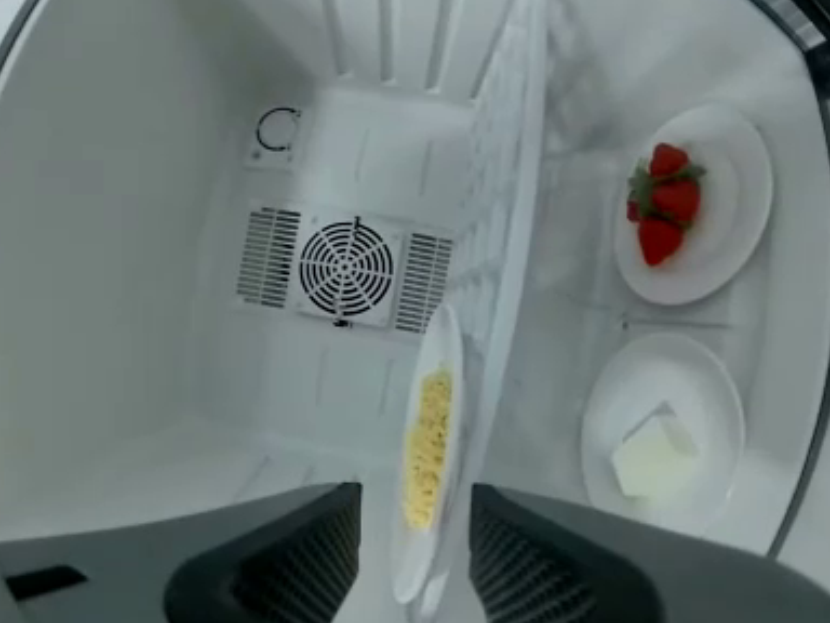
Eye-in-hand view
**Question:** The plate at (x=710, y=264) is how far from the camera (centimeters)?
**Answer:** 17.0 cm

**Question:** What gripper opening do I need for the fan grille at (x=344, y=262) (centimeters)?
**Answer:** 8.2 cm

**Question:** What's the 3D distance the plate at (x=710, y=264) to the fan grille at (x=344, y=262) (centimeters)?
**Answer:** 27.0 cm

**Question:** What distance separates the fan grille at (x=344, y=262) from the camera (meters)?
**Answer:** 0.266 m

